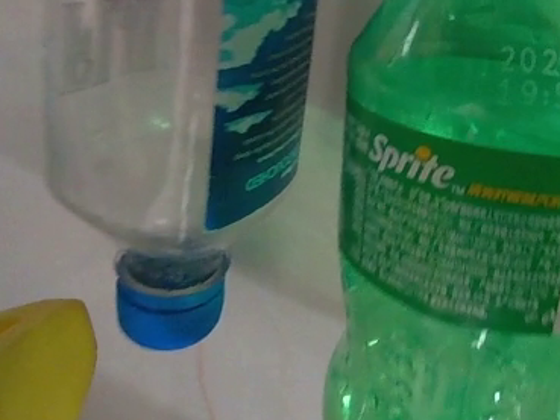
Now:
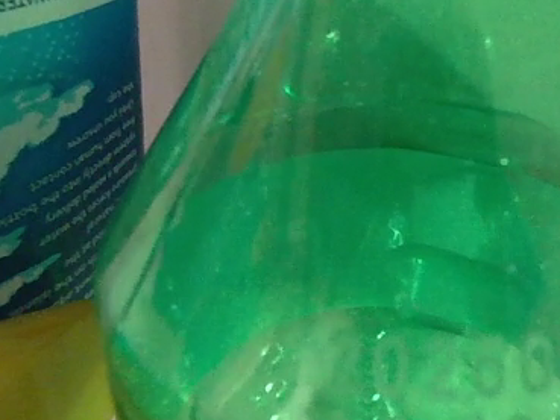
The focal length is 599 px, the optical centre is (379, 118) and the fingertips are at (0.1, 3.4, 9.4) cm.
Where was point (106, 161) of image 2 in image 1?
[298, 58]
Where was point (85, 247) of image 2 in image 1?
[283, 113]
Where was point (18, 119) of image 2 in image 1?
[272, 11]
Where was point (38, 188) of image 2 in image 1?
[271, 60]
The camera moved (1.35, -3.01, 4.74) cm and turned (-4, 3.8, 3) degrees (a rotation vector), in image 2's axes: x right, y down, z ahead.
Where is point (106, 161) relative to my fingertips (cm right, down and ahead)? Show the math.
In image 1: (298, 58)
Lens distortion: small
Corrected for the turn = (298, 58) rotated by (4, -3.8, -3) degrees = (252, 20)
Parallax in x = 252 - 106 = 146 px
Pixels from centre = 252 - 379 = -127 px
Depth = (focal length * move right - pixels from centre * move ahead) / parallax = (599 * 1.35 - (-127) * 4.74) / 146 = (808.65 - (-601.98)) / 146 = 1410.63 / 146 = 9.7 cm
Right of the camera = (x - centre x) * depth / focal length = (106 - 379) * 9.7 / 599 = -4.4 cm
Down from the camera = (y - centre y) * depth / focal length = (161 - 118) * 9.7 / 599 = 0.7 cm
Offset = (right, down, depth) - fingertips = (-4.4, 0.7, 9.7) - (0.1, 3.4, 9.4) = (-4.5, -2.7, 0.3) cm
If I closed now, would that point be between the fingertips? no
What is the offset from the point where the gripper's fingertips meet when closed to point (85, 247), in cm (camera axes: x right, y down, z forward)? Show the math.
In image 1: (283, 113)
Lens distortion: small
Corrected for the turn = (283, 113) rotated by (4, -3.8, -3) degrees = (240, 77)
Parallax in y = 77 - 247 = -170 px
Pixels from centre = 77 - 118 = -41 px
Depth = (focal length * move down - pixels from centre * move ahead) / parallax = (599 * (-3.01) - (-41) * 4.74) / (-170) = (-1802.99 - (-194.34)) / (-170) = -1608.65 / (-170) = 9.5 cm
Right of the camera = (x - centre x) * depth / focal length = (85 - 379) * 9.5 / 599 = -4.7 cm
Down from the camera = (y - centre y) * depth / focal length = (247 - 118) * 9.5 / 599 = 2.0 cm
Offset = (right, down, depth) - fingertips = (-4.7, 2.0, 9.5) - (0.1, 3.4, 9.4) = (-4.8, -1.4, 0.1) cm
If I closed now, would that point be between the fingertips? maybe
